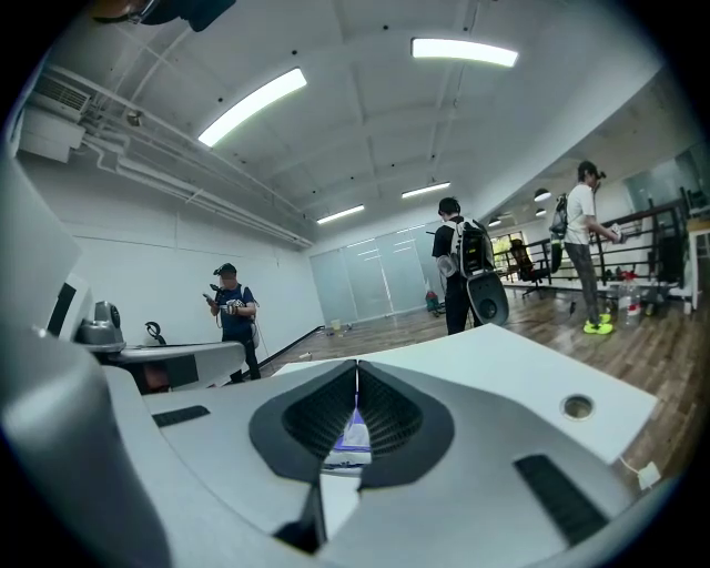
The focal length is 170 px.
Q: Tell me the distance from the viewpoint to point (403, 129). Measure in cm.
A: ~249.4 centimeters
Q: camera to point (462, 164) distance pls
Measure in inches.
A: ~142.2 inches
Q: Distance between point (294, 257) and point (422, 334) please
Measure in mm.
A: ~3859 millimeters
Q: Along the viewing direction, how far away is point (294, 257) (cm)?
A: ~465.0 centimeters
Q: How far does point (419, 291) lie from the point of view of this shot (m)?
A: ~4.511 meters
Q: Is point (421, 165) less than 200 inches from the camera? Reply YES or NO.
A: YES
